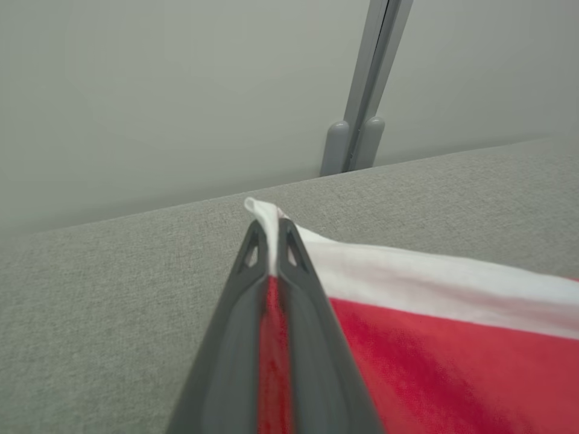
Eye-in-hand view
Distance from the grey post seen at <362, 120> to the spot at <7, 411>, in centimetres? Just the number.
53.1

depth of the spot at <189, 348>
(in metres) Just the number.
0.145

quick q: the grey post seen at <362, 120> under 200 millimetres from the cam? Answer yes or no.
no

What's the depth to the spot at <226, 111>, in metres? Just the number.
0.434

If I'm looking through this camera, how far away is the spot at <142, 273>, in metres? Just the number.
0.175

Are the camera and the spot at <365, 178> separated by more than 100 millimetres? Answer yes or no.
yes

